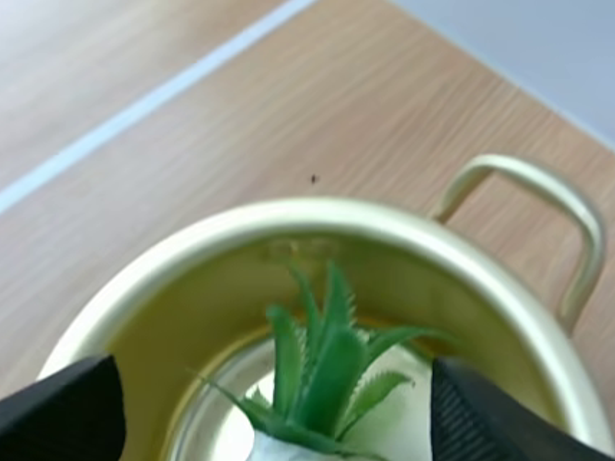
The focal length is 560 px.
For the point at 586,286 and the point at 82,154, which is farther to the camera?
the point at 82,154

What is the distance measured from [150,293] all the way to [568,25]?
0.680 ft

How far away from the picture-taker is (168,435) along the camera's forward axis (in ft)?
0.697

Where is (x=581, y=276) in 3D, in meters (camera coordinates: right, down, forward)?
(0.120, 0.020, 0.236)

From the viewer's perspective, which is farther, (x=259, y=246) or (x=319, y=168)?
(x=319, y=168)

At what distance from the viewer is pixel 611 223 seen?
24.7 centimetres

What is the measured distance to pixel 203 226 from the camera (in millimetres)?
189

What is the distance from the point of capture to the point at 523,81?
28.8 cm

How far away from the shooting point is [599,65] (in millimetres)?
239

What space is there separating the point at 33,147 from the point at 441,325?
24.3 cm

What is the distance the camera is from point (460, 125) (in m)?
0.284

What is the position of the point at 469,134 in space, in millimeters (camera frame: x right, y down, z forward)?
(83, -49, 281)

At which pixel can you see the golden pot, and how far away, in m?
(305, 213), 0.184 m

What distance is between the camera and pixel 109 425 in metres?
0.112

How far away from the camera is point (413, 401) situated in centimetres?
21.4

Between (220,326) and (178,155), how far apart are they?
11.9cm

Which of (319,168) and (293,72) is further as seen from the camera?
(293,72)

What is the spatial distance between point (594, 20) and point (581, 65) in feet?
0.084
